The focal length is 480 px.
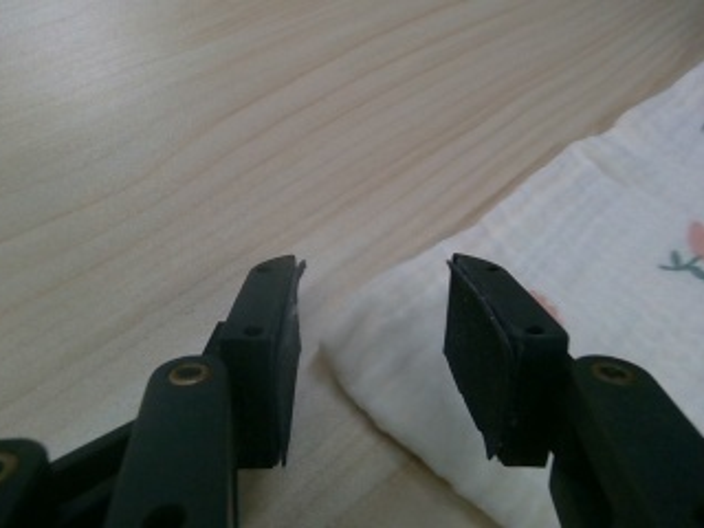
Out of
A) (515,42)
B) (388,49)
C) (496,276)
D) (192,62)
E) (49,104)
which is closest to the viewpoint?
(496,276)

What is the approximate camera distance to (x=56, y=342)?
0.102m

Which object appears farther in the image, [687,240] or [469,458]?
[687,240]

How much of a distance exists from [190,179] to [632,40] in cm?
22.1

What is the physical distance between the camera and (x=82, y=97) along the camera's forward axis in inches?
5.38

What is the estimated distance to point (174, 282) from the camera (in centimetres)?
11.6

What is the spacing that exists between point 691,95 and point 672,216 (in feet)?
0.270

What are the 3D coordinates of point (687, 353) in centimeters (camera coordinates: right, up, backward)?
(10.0, -2.7, -14.7)

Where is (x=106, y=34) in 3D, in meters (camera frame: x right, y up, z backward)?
(-0.080, 0.075, -0.151)

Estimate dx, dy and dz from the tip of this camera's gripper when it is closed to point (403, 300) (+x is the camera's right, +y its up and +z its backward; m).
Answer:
(0.010, -0.002, -0.016)

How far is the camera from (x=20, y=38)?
0.465 ft

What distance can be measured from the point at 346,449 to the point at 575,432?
55 millimetres

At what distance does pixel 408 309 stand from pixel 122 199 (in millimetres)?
82

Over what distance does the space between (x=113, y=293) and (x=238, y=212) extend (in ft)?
0.127

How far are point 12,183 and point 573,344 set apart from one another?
15.7cm

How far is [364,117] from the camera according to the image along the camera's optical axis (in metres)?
0.161

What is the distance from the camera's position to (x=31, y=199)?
0.384 ft

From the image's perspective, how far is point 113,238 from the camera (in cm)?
11.8

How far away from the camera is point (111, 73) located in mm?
144

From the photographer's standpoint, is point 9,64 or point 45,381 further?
point 9,64

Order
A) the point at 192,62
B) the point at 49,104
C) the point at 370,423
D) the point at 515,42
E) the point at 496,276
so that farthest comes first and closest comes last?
the point at 515,42 → the point at 192,62 → the point at 49,104 → the point at 370,423 → the point at 496,276

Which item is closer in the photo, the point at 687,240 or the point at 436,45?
the point at 687,240

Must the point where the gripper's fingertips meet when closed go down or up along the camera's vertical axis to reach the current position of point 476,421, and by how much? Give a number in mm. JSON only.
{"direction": "down", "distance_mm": 20}

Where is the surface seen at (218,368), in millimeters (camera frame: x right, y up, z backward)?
(-19, -15, -68)

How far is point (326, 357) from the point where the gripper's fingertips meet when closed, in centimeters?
1.9

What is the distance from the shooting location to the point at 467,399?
0.089 meters

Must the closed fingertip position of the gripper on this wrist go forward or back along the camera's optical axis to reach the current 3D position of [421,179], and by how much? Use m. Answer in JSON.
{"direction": "forward", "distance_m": 0.040}
